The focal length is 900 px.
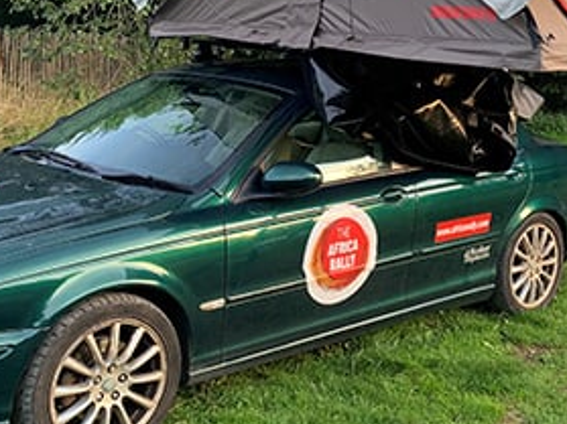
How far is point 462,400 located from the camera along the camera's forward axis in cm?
408

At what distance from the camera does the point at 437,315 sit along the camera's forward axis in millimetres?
5101

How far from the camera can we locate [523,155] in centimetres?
506

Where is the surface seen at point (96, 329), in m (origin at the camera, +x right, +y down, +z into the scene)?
(-0.69, 0.43, 3.37)

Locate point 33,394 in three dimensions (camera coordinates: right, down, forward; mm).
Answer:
(-878, 640, 3251)

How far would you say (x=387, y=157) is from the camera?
433 cm

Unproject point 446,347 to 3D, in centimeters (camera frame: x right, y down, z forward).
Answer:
(84, 70, 464)

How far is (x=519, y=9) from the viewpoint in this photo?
3414 millimetres

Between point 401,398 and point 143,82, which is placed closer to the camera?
point 401,398

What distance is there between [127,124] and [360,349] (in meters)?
1.62

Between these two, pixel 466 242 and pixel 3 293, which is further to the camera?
pixel 466 242

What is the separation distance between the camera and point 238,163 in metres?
3.85

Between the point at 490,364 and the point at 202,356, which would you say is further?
the point at 490,364

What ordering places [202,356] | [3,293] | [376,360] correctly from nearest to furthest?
[3,293] → [202,356] → [376,360]

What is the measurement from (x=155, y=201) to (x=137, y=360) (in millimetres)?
628

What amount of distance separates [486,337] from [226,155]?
73.6 inches

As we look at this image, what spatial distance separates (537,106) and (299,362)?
71.9 inches

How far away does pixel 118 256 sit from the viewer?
338cm

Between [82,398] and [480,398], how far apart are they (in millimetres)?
1797

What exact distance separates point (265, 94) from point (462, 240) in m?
1.30

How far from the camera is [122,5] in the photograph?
9.42 metres

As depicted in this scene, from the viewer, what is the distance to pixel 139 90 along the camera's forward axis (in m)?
4.71

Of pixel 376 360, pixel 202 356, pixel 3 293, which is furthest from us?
pixel 376 360
